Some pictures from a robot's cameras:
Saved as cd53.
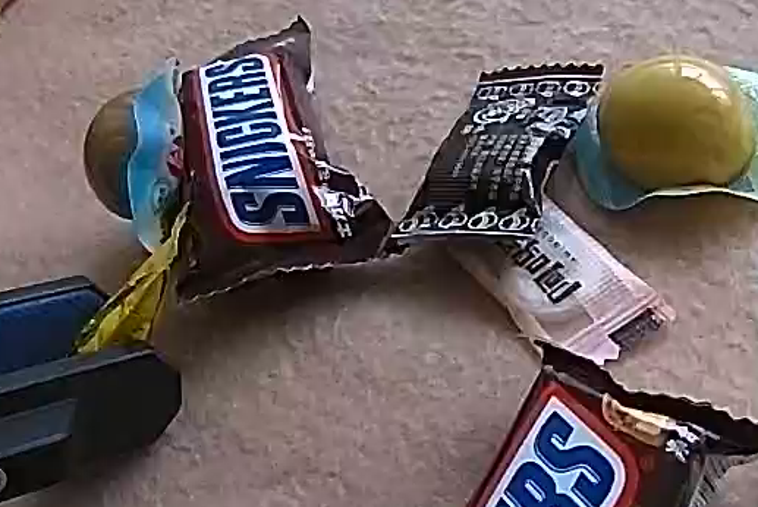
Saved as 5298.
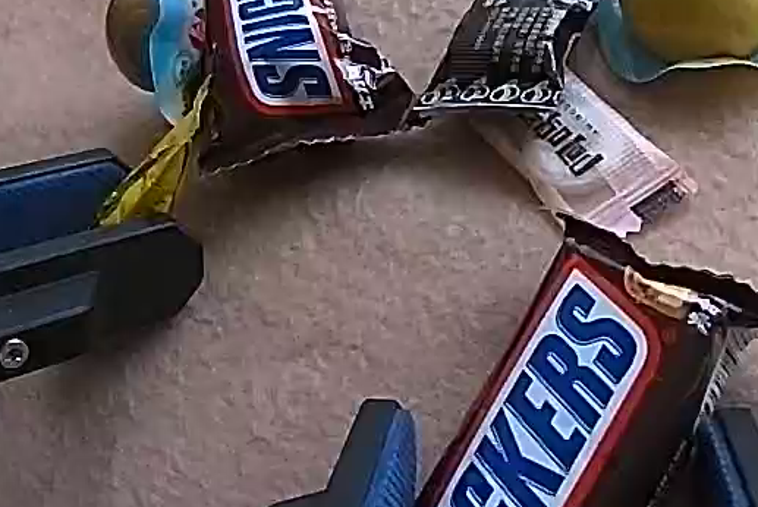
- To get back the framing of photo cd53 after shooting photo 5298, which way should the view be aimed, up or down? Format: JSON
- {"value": "up"}
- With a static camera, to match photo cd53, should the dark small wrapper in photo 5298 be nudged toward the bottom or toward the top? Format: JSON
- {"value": "toward the bottom"}
